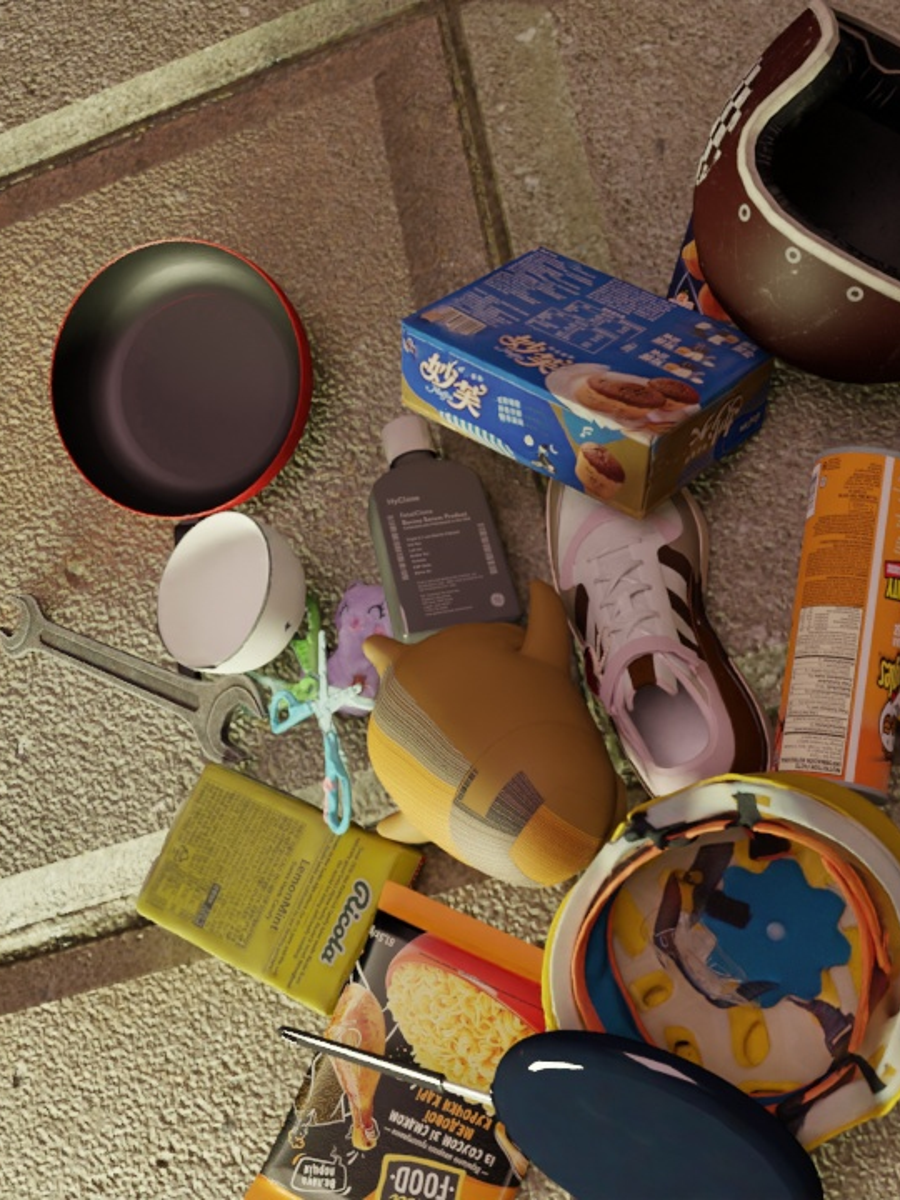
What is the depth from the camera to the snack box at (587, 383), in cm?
103.2
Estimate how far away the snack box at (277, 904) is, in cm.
105.0
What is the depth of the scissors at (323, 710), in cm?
102.8
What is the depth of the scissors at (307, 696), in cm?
106.8
